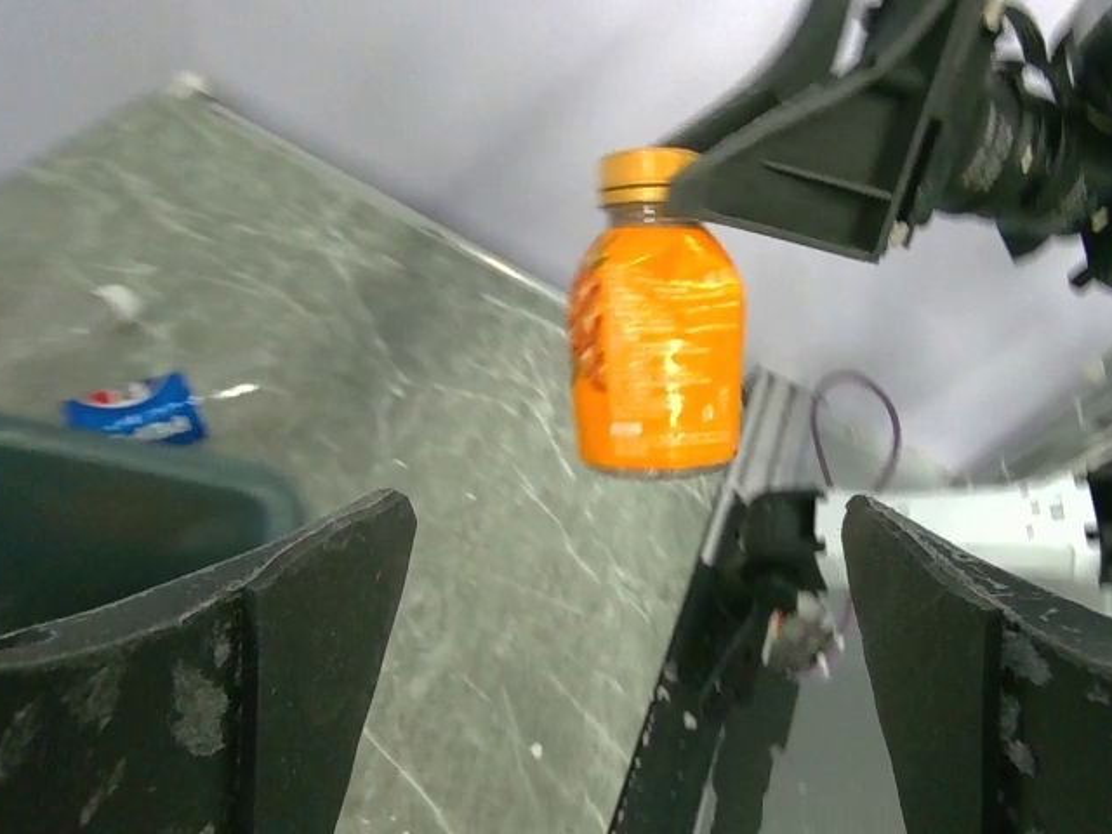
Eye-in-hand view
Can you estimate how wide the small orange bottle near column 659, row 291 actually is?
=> around 2.4 in
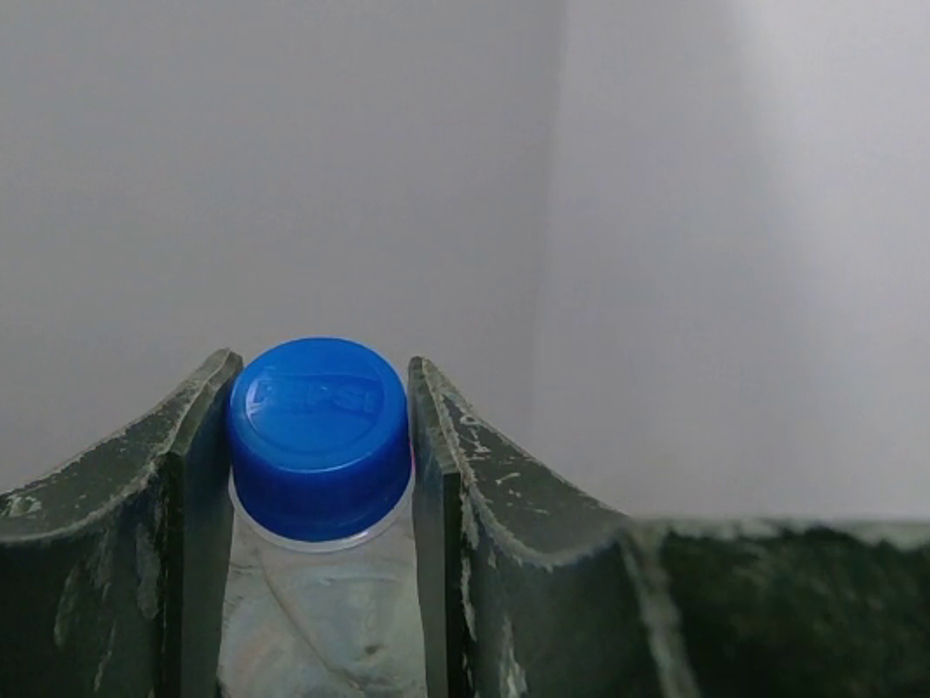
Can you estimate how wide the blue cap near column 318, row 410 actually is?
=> around 1.1 in
